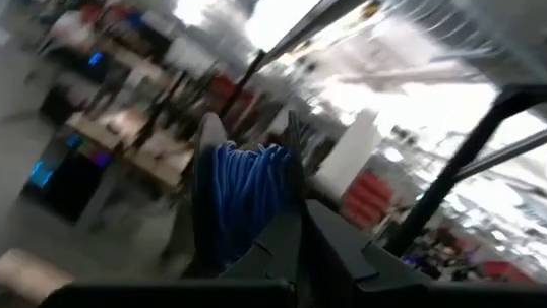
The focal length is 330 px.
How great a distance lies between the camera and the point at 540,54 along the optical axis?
258.1cm

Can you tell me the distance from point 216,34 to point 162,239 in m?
3.287

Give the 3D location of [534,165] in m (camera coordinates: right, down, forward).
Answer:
(3.143, 0.136, 3.969)

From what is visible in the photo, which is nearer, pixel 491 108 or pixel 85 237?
pixel 491 108

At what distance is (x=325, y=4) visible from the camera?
8.485 feet

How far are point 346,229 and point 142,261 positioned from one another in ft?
9.553

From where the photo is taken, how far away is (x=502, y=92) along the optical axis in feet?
2.411

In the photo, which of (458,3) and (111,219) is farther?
(111,219)

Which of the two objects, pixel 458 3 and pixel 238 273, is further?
pixel 458 3

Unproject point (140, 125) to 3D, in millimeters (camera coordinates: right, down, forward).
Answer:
(-1080, -231, 2661)

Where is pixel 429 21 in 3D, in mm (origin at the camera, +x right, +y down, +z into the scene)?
(1236, -1047, 2618)

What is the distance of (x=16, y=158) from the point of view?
105.59 inches

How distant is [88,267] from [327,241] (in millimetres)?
2574

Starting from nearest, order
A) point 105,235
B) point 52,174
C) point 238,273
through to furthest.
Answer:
point 238,273 < point 52,174 < point 105,235

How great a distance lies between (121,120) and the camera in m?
2.497

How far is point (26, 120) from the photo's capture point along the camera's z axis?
329.2cm

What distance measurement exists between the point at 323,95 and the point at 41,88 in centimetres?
403.4

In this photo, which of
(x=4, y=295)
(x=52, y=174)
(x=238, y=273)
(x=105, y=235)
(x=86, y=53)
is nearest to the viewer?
(x=238, y=273)

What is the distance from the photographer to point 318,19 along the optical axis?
2.945 metres

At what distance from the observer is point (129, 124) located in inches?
98.81

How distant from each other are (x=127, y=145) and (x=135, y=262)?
100.7 centimetres

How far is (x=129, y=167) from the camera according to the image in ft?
6.853

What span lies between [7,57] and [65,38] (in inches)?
28.38
